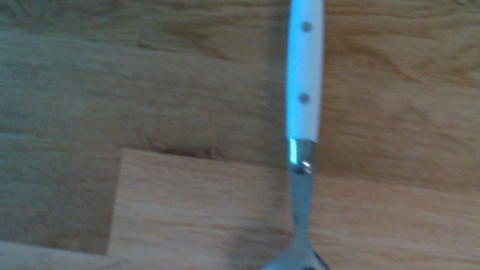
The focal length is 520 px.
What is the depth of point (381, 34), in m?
0.265
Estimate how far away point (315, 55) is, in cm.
24.9
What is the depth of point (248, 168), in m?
0.253
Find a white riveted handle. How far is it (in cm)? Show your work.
Position in the image: (305, 45)
Edge pixels: (287, 64), (322, 66)
Apparent size = √((322 - 287)² + (66 - 64)²) = 35 px
Physical size ≈ 1.6 cm
Depth = focal length · physical size / apparent size = 520 · 1.6 / 35 = 23.8 cm
